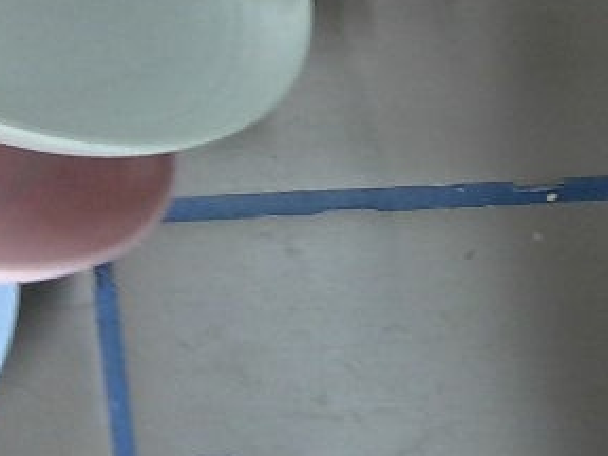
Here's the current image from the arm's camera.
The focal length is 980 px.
Q: Is it the point at (64, 91) or the point at (235, 412) that's farther from the camera?
A: That's the point at (235, 412).
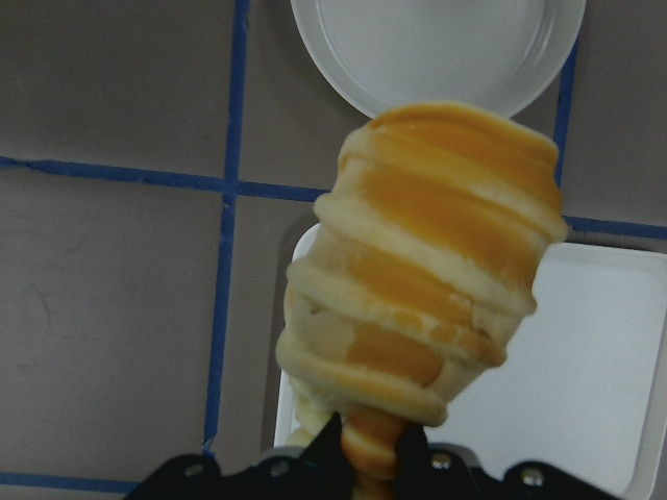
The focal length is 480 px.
Q: Is it the point at (484, 300) or the point at (45, 121) that's farther from the camera?
A: That's the point at (45, 121).
